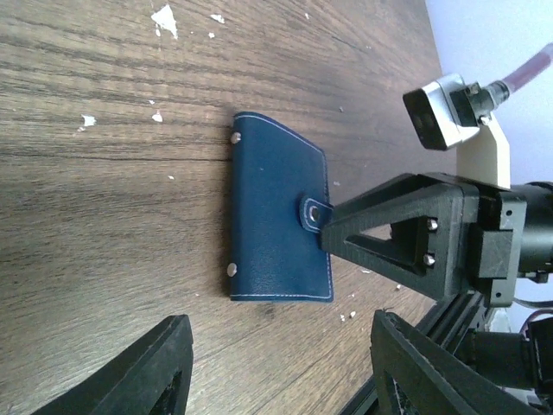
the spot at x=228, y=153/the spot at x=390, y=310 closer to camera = The spot at x=228, y=153
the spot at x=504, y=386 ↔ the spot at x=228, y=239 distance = 16 inches
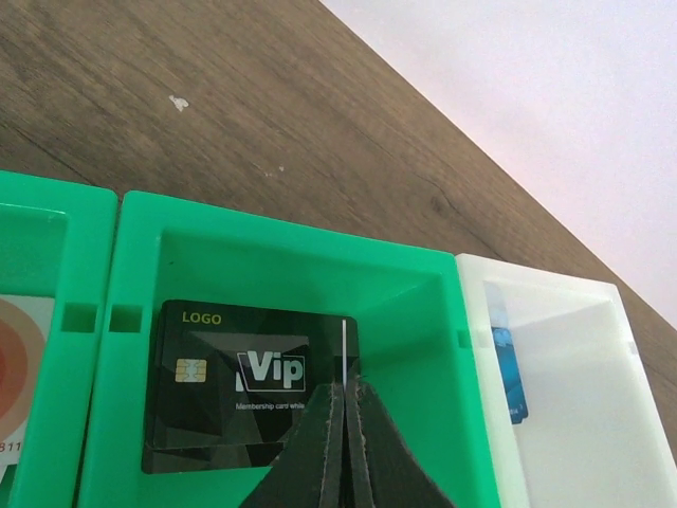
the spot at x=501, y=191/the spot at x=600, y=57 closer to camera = The spot at x=600, y=57
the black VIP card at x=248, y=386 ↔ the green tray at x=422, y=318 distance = 3 inches
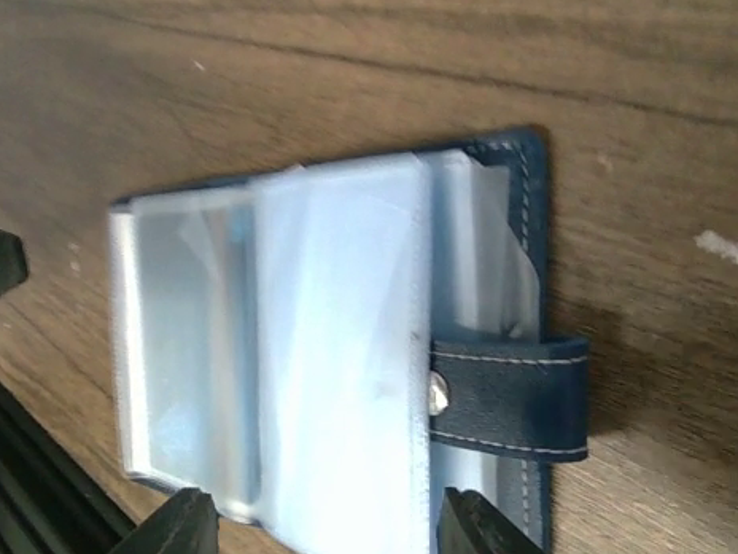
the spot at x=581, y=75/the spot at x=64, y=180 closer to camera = The spot at x=581, y=75
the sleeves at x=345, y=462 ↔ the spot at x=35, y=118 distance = 8 inches
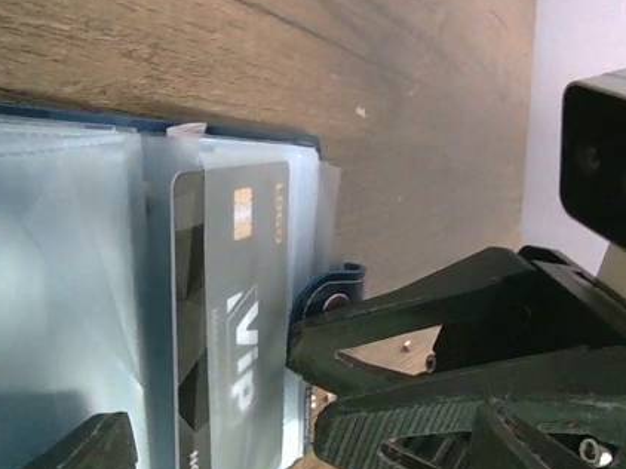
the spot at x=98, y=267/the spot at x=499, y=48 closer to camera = The spot at x=98, y=267
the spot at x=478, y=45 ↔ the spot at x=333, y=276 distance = 11 inches
